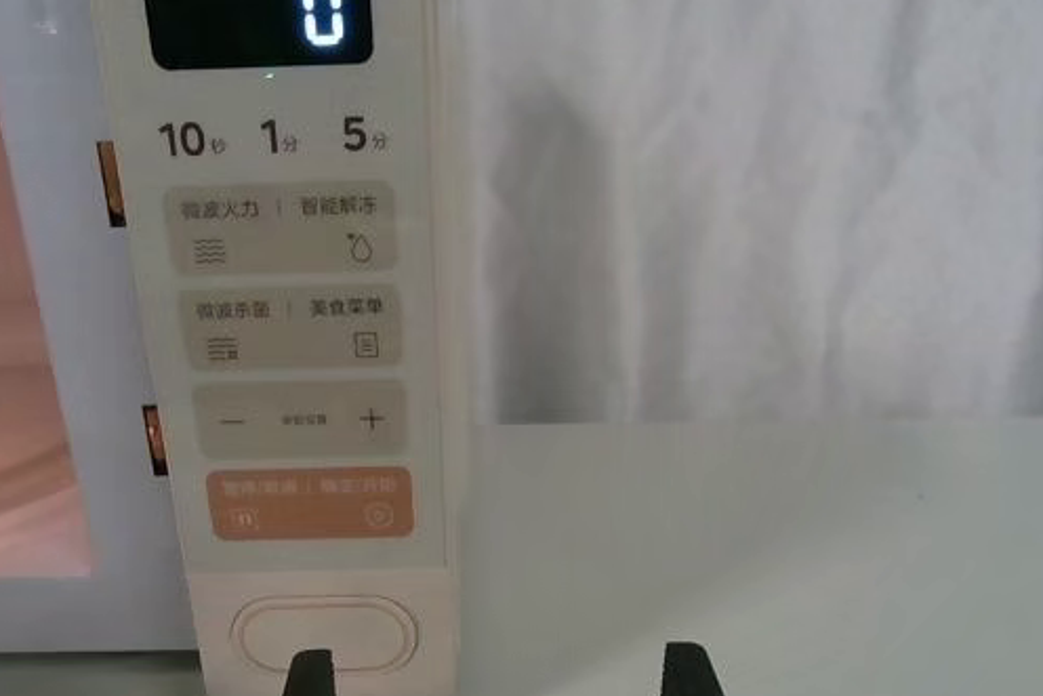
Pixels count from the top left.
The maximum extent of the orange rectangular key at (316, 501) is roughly 59 mm.
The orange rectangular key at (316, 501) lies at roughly 239 mm from the camera.
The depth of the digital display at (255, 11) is 192 mm.
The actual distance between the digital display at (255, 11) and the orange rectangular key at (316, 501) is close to 129 mm.
